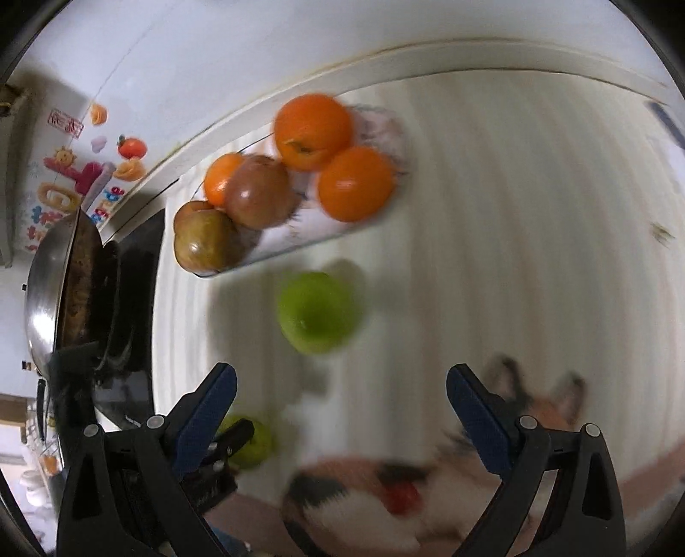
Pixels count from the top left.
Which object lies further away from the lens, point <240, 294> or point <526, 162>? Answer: point <240, 294>
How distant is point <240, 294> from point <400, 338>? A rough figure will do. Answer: 7 inches
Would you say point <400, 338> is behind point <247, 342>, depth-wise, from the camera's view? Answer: nope
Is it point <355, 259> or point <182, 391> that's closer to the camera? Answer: point <355, 259>
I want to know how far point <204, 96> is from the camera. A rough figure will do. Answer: 10 inches
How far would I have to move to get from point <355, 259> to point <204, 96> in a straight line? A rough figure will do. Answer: 12 inches
